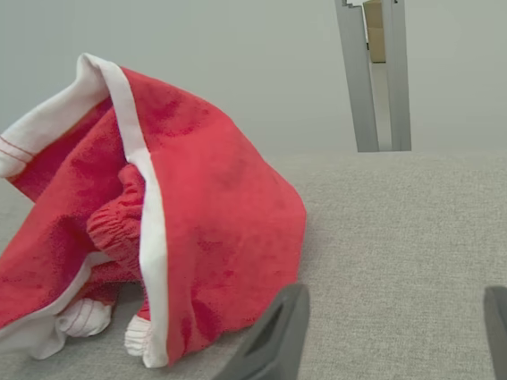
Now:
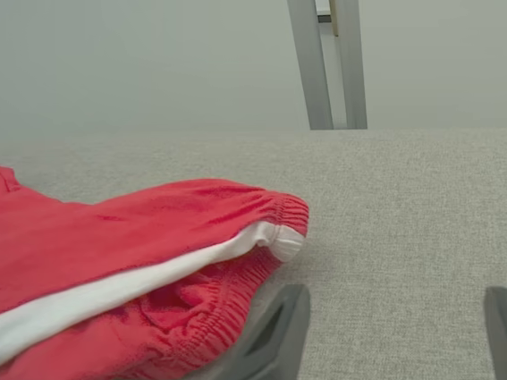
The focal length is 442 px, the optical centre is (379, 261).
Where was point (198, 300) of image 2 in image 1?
hidden
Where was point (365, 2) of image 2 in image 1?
[411, 33]
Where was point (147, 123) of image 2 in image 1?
hidden
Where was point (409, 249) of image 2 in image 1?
[469, 256]
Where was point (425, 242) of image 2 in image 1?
[483, 250]
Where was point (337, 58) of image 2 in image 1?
[384, 85]
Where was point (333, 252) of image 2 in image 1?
[401, 258]
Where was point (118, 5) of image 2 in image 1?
[186, 42]
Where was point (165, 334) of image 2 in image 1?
hidden
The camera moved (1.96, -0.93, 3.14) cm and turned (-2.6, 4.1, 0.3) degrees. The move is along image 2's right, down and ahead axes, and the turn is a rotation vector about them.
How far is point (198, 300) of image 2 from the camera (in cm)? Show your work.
Same point in image 1: hidden, so can't triangulate
Depth by eye ≈ 18.5 cm
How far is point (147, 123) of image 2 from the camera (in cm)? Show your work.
Same point in image 1: hidden, so can't triangulate
Depth by eye ≈ 73.3 cm
